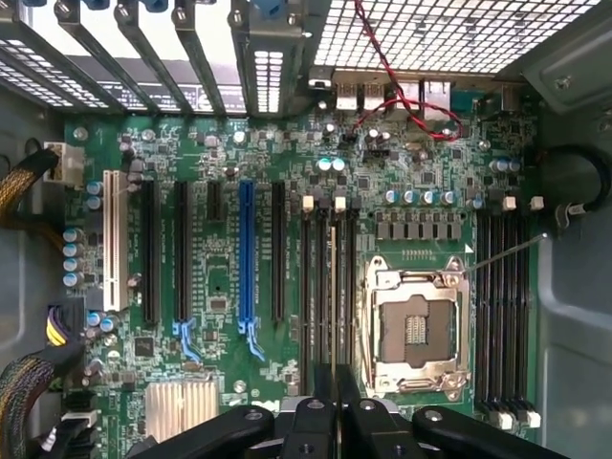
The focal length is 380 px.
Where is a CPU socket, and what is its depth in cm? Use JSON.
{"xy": [415, 313], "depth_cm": 26.0}
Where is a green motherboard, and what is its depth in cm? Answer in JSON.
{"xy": [413, 191], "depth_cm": 26.1}
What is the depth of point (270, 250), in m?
0.251
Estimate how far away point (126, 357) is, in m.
0.243
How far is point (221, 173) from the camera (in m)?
0.248
